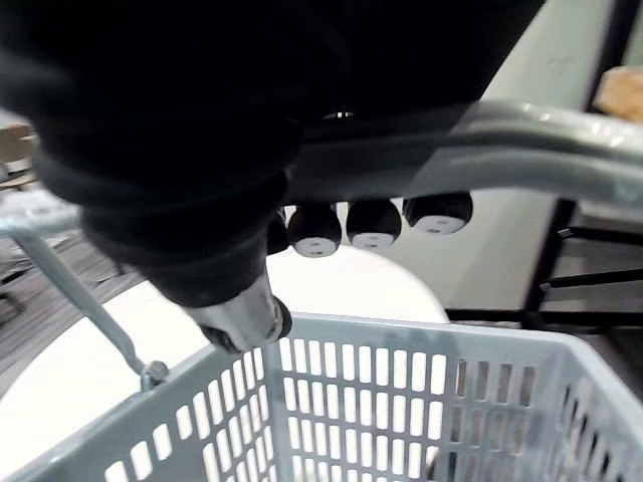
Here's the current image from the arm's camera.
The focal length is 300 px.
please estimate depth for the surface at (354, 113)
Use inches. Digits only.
2.7
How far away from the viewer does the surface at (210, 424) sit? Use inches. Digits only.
7.9
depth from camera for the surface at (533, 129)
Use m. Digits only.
0.063
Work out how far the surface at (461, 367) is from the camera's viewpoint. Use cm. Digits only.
21.0
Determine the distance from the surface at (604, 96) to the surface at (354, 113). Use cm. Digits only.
83.9
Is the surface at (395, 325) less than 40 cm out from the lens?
Yep
